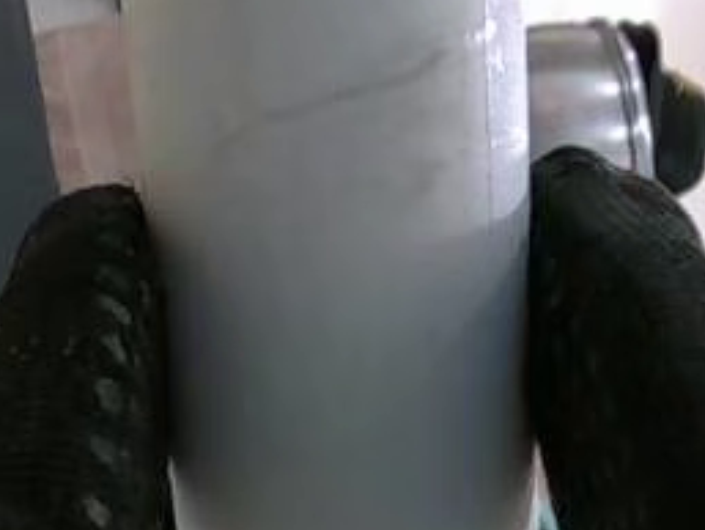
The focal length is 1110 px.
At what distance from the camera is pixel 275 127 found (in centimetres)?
7.8

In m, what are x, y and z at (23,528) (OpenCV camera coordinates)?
(-0.018, 0.014, 0.059)

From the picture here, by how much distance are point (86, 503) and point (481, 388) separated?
3.4cm

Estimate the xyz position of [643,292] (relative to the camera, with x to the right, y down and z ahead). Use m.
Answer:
(0.019, 0.002, 0.076)

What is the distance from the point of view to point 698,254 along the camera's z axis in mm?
79

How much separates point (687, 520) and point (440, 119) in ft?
0.102

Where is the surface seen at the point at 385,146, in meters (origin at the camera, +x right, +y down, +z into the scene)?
(0.002, -0.008, 0.079)

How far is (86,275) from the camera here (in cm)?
8.0

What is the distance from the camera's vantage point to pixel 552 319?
0.279 ft

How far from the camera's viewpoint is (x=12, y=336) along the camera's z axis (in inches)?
2.92

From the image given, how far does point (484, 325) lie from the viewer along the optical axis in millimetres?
85

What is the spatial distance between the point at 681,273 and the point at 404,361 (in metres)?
0.020

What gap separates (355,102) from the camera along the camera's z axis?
3.07 inches

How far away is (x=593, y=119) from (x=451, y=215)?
3.808 ft

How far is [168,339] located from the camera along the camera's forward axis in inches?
3.44

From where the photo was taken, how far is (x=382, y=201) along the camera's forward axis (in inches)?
3.14

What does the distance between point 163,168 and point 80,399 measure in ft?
0.069
